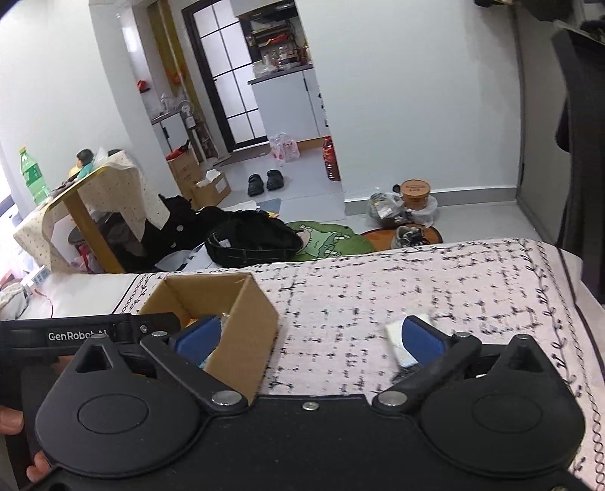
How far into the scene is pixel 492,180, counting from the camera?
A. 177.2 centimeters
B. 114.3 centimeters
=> B.
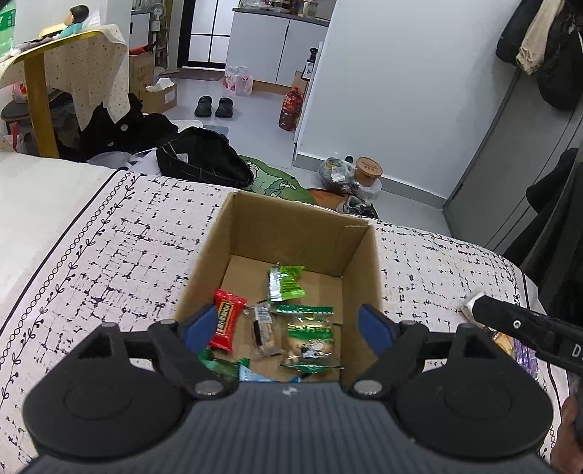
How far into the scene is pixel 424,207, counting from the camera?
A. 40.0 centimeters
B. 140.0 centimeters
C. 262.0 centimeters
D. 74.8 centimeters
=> B.
